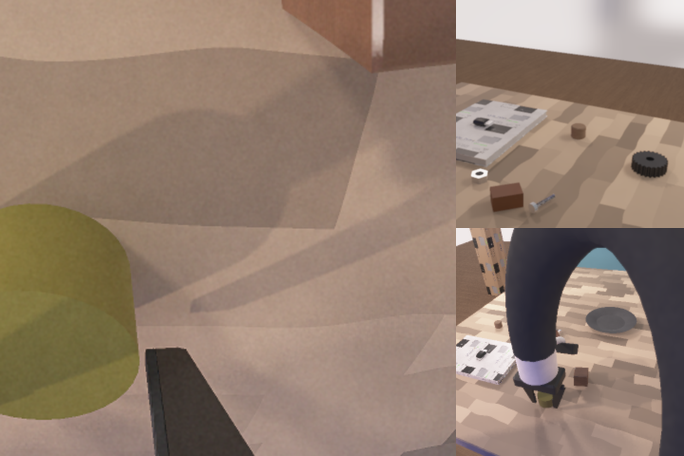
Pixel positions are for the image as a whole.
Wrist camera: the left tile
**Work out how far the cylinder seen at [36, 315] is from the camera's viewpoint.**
75 mm

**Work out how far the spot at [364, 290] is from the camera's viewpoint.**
127 mm

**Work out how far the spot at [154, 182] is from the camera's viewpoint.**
93 mm

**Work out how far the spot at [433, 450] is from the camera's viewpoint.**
224 mm

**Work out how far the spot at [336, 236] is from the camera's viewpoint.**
112 mm

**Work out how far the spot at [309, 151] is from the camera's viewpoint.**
96 mm

